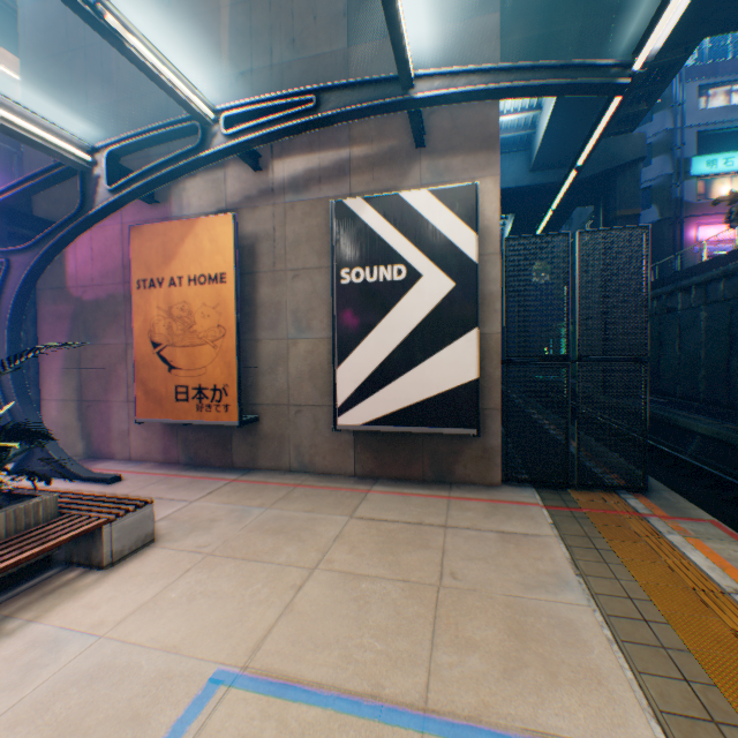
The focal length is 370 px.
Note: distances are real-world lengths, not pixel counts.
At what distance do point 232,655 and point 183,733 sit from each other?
668 mm

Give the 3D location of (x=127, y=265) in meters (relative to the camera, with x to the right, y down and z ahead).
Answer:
(-6.10, -2.61, 9.32)

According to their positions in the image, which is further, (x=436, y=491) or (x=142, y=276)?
(x=142, y=276)

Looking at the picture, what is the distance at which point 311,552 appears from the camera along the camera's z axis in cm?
485

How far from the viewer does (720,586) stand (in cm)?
409

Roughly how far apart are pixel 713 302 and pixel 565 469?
16.2m

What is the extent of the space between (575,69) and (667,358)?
21.0m

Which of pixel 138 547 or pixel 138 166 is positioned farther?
pixel 138 166

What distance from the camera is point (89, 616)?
3.71m

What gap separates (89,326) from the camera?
31.8ft

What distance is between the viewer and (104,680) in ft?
9.70

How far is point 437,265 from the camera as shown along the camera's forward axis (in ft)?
21.5

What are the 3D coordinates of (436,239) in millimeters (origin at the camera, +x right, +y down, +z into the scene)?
(1198, -2304, 6555)

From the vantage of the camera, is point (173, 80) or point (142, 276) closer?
point (173, 80)

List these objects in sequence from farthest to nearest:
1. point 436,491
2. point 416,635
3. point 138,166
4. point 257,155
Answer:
point 138,166 → point 257,155 → point 436,491 → point 416,635

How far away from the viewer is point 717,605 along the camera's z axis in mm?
3742

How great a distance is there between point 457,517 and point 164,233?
8.15 m

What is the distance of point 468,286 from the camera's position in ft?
21.1

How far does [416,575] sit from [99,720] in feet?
9.82

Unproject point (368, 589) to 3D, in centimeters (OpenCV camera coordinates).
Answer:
(-1, 243, 407)

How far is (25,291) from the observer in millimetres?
8227

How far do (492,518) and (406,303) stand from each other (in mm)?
3869

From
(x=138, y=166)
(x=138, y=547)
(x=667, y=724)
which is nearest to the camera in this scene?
(x=667, y=724)
